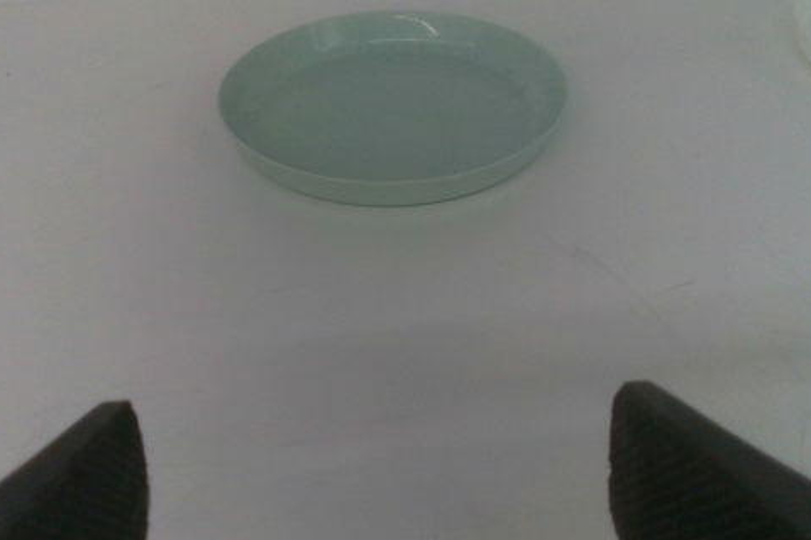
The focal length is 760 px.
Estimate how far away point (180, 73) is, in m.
0.481
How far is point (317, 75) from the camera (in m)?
0.465
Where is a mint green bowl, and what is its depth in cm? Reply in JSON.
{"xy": [390, 107], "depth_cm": 43.2}
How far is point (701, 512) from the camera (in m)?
0.091
